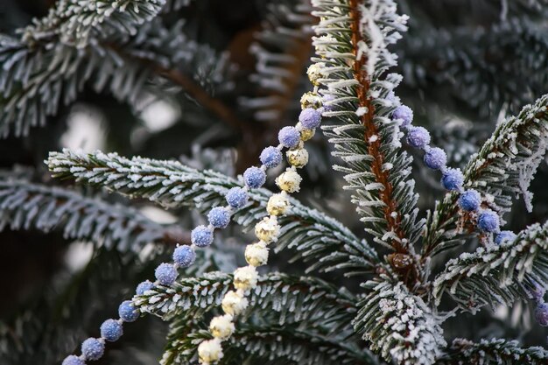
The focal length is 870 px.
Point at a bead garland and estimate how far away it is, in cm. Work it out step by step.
Location: (266, 224)
Edges: (208, 363), (311, 66)
Apparent span = √((311 - 208)² + (363 - 66)²) = 314 px
True span ≈ 11.9 cm
Distance from the camera = focal length · true span / apparent span = 870 · 11.9 / 314 = 33.0 cm
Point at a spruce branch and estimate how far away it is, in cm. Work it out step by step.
Location: (209, 192)
Edges: (52, 152), (382, 265)
Apparent span = √((382 - 52)² + (265 - 152)²) = 349 px
True span ≈ 14.7 cm
Distance from the camera = focal length · true span / apparent span = 870 · 14.7 / 349 = 36.6 cm
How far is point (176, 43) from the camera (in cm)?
48.0
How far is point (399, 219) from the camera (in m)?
0.35
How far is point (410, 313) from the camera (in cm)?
32.9
